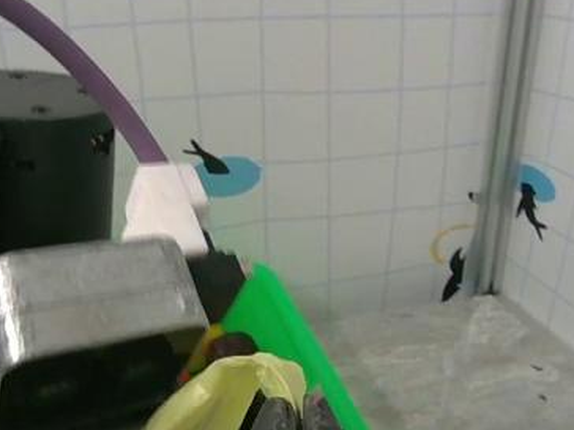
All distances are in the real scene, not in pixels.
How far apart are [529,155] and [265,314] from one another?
408 millimetres

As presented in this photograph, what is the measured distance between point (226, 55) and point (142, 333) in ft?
1.97

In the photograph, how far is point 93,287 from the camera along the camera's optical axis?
12.1 centimetres

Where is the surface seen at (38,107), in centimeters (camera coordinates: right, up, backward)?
(-7.6, 3.3, -18.8)

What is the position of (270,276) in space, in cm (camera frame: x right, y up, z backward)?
(-1.9, -6.9, -70.2)

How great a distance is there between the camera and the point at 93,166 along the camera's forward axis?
0.648 feet

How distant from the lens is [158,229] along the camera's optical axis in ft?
0.47

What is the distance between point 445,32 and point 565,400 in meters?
0.44

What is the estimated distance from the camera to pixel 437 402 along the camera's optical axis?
2.143 ft

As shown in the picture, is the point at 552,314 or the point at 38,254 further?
the point at 552,314

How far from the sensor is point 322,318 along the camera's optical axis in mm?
860

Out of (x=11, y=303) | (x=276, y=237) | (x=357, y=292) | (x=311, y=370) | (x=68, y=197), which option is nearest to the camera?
(x=11, y=303)

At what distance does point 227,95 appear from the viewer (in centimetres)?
70.1

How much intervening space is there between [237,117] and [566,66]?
0.39 meters

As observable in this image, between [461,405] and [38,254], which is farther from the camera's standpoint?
[461,405]

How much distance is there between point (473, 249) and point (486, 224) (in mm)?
47

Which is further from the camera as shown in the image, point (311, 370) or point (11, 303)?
point (311, 370)

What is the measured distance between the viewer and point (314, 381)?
549 millimetres

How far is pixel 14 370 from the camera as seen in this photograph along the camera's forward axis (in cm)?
11.2

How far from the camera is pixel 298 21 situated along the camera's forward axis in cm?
69.2

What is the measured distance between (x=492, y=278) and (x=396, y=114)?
0.29 m

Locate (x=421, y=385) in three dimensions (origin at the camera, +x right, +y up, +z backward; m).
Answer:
(0.148, -0.187, -0.681)

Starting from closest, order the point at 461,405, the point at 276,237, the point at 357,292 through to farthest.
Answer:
the point at 461,405 → the point at 276,237 → the point at 357,292
